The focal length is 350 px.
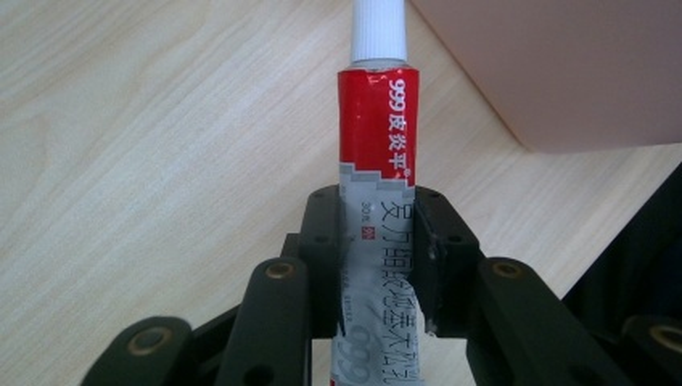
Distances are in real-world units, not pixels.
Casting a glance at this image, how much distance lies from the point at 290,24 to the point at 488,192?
13.8cm

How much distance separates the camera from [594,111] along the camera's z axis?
0.467 feet

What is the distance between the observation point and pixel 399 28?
9.1cm

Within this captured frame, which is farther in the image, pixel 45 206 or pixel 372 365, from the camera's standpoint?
pixel 45 206

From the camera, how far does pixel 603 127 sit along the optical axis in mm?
144

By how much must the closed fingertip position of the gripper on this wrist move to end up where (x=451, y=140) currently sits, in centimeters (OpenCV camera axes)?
(5.0, -3.5, 7.8)

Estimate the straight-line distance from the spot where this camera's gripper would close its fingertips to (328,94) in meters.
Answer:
0.09

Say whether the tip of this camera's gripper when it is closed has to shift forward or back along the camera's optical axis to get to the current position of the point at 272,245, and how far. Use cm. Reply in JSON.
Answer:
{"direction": "forward", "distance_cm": 6.0}

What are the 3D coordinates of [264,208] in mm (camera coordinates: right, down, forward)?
(-37, 8, 172)

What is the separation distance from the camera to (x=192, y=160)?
0.541 ft

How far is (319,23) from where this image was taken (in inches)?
6.90

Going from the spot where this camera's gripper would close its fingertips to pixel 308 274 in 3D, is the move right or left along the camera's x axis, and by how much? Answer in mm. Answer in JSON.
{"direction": "left", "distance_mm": 17}

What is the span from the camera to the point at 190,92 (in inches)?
6.47

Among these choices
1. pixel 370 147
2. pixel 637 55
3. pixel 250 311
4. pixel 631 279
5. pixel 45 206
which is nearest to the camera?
pixel 250 311

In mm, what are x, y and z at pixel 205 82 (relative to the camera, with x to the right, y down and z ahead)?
(-64, -52, 165)

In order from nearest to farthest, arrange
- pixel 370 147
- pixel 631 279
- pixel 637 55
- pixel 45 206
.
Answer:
pixel 370 147
pixel 637 55
pixel 45 206
pixel 631 279

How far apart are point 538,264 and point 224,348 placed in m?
0.19

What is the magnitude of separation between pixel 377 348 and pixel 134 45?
0.17 m

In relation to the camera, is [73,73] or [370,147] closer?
[370,147]

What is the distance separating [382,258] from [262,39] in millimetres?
129

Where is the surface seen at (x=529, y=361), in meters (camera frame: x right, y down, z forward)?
(0.028, 0.024, 0.050)

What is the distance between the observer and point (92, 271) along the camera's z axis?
157 mm

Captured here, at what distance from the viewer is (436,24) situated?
0.18 meters

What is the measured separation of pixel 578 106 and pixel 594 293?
0.746 feet

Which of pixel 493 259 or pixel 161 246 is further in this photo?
pixel 161 246

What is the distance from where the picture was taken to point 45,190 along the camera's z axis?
153mm

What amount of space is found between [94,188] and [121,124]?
0.104 ft
